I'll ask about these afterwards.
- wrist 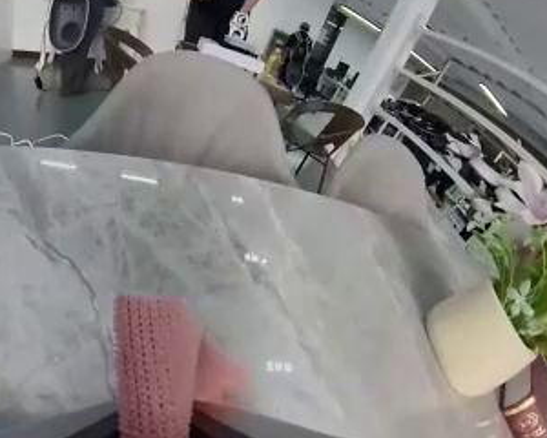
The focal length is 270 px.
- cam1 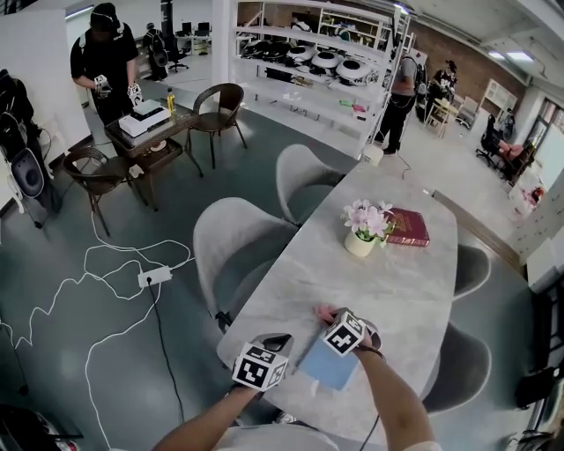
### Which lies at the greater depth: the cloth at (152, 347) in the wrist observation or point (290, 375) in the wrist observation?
Point (290, 375) in the wrist observation

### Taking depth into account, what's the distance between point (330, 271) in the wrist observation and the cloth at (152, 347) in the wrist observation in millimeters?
213 mm

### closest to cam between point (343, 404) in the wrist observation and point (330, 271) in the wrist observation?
Point (343, 404) in the wrist observation

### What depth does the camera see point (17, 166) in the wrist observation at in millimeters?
161 mm

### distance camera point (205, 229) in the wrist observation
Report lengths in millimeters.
217 mm

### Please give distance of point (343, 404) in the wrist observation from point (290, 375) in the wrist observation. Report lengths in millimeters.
44 mm

